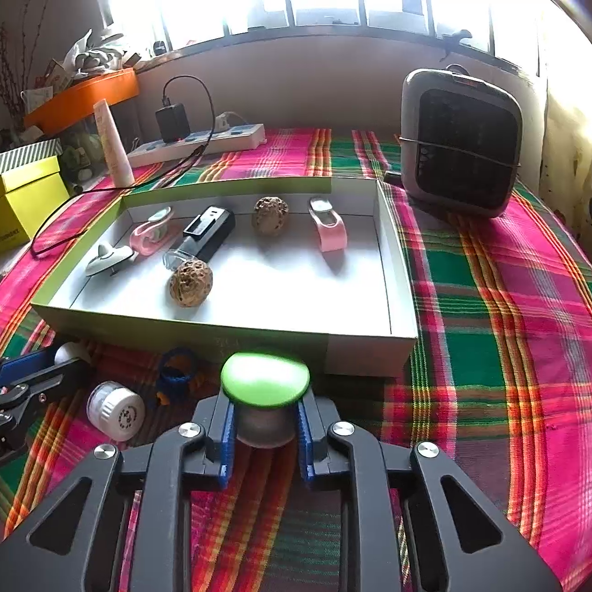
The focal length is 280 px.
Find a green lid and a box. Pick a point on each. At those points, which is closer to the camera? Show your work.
Green lid: at (252, 379), depth ≈ 10.2 cm
Box: at (338, 311), depth ≈ 15.7 cm
Depths: 10.2 < 15.7
Closer: green lid
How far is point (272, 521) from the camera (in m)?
0.09
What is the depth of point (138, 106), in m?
0.49
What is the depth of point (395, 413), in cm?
11.4
